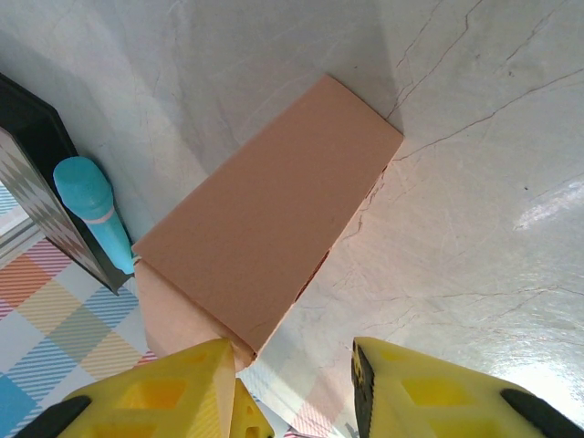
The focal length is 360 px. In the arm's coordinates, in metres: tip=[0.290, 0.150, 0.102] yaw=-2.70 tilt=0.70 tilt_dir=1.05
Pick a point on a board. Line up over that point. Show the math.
Board: at (36, 182)
Where the gripper would land: (423, 163)
Offset right in the image ≈ -0.362 m
Offset up in the image ≈ -0.154 m
Image right, in the arm's axes = (cos(yaw), sin(yaw)) = (cos(-2.70), sin(-2.70)) = (-0.904, -0.427)
Image up, in the arm's axes = (-sin(yaw), cos(yaw)) = (0.427, -0.904)
Move = offset right × image right + offset up × image up = -0.362 × (-0.904, -0.427) + (-0.154) × (0.427, -0.904) = (0.261, 0.294) m
Target = tip + move = (0.290, 0.150) + (0.261, 0.294) = (0.551, 0.444) m
Length of the move = √(0.261² + 0.294²) = 0.393 m
Already lined up (within 0.02 m)? 0.393 ≥ 0.02, so no
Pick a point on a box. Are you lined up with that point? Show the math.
Box: at (265, 228)
Where the gripper would land: (423, 163)
Offset right in the image ≈ -0.024 m
Offset up in the image ≈ 0.015 m (measured in the arm's xy plane; from this camera angle, the point appears below the landing spot)
Image right, in the arm's axes = (cos(yaw), sin(yaw)) = (cos(-2.70), sin(-2.70)) = (-0.904, -0.427)
Image up, in the arm's axes = (-sin(yaw), cos(yaw)) = (0.427, -0.904)
Move = offset right × image right + offset up × image up = -0.024 × (-0.904, -0.427) + 0.015 × (0.427, -0.904) = (0.028, -0.003) m
Target = tip + move = (0.290, 0.150) + (0.028, -0.003) = (0.318, 0.147) m
Length of the move = √(0.028² + (-0.003)²) = 0.028 m
Lined up (within 0.02 m)? 0.028 ≥ 0.02, so no
